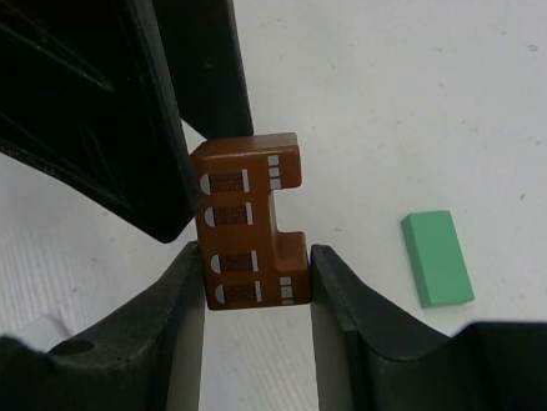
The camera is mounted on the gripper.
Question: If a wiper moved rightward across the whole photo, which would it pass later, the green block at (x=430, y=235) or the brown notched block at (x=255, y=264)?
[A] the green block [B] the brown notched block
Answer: A

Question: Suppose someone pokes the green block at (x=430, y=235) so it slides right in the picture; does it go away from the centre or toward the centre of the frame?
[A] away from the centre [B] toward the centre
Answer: A

